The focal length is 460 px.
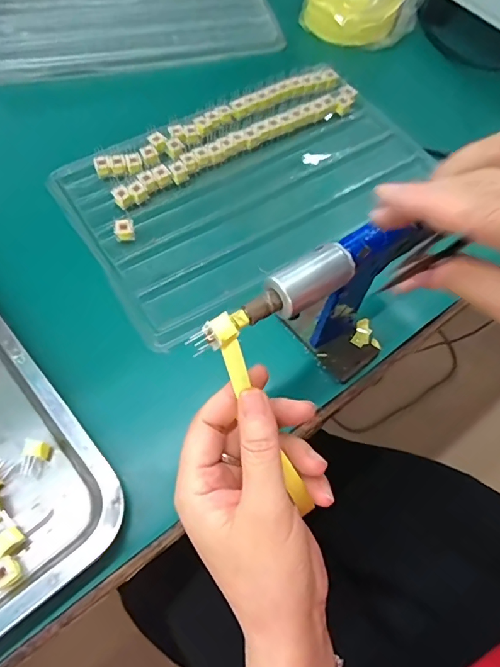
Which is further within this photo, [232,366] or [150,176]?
[150,176]

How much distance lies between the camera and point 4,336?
318 mm

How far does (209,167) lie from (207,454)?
307 mm

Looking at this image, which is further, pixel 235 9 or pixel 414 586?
pixel 235 9

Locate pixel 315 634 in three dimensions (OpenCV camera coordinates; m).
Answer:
(0.032, 0.148, 0.219)

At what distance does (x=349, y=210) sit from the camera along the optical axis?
441 millimetres

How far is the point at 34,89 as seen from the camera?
18.81 inches

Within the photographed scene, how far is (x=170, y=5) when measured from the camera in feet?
1.75

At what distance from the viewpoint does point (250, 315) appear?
0.23m

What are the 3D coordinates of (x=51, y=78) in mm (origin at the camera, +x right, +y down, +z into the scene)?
(-208, -265, 478)

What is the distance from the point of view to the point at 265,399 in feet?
0.74

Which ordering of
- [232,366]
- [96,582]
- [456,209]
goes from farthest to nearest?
1. [96,582]
2. [232,366]
3. [456,209]

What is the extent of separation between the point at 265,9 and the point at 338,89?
14.8 cm

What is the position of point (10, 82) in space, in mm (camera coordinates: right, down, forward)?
(-250, -260, 473)

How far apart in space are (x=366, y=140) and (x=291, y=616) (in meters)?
0.43

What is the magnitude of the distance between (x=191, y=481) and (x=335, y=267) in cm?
13.5

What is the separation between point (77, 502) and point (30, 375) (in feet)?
0.31

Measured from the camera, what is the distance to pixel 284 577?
0.20 m

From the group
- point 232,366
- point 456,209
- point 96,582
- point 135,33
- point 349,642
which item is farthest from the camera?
point 135,33

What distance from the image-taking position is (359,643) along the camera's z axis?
378mm

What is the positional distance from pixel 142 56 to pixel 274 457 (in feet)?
1.56

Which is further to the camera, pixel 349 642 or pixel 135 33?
pixel 135 33

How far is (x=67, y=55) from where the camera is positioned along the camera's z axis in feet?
1.60
